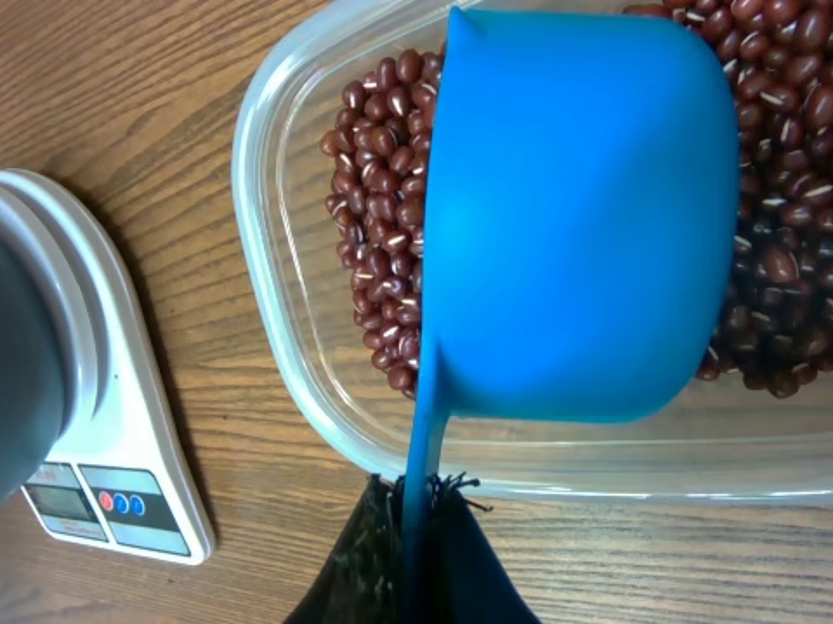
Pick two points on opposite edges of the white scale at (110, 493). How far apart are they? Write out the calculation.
Real span ~ 21.6 cm
Opposite edges: (7, 171), (131, 553)
Apparent span = sqrt((131 - 7)**2 + (553 - 171)**2) = 402 px
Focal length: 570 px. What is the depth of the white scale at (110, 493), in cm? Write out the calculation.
Distance from the camera = focal length * real span / apparent span = 570 * 21.6 / 402 = 30.6 cm
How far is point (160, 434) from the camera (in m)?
0.28
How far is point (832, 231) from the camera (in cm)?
11.6
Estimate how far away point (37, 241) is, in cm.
25.0
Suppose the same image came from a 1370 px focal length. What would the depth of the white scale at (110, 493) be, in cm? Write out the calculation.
Distance from the camera = focal length * real span / apparent span = 1370 * 21.6 / 402 = 73.6 cm
